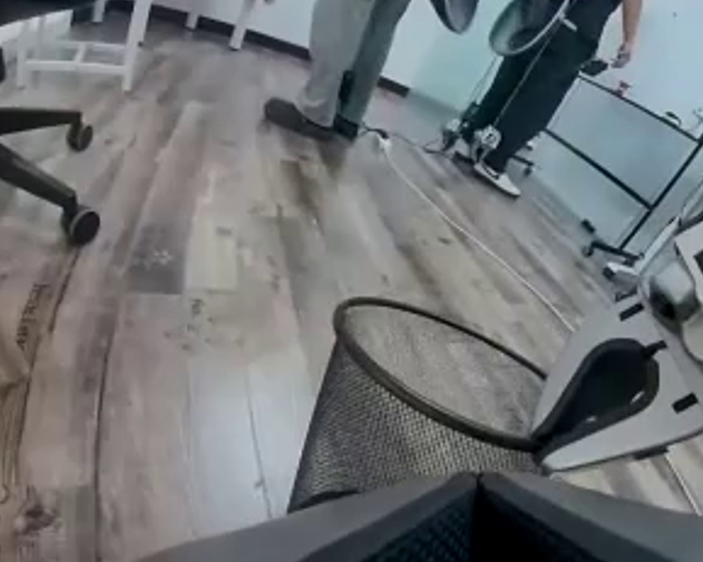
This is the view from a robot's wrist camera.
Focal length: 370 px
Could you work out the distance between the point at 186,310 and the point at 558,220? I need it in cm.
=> 187.0 centimetres
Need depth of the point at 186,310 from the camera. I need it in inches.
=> 24.0 inches
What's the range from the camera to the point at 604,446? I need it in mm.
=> 148 millimetres
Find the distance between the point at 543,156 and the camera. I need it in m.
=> 2.288 metres
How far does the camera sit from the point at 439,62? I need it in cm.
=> 267.2 centimetres
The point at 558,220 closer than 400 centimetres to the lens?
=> yes
